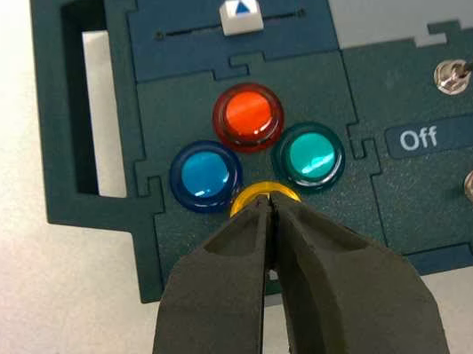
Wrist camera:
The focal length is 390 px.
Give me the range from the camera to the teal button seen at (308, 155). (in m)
0.167 metres

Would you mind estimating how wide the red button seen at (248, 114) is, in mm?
32 millimetres

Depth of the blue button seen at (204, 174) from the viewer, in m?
0.166 metres

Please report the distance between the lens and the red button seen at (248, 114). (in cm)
17.1 centimetres

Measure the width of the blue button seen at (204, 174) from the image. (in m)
0.030 metres

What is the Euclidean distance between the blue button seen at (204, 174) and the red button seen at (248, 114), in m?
0.033 metres

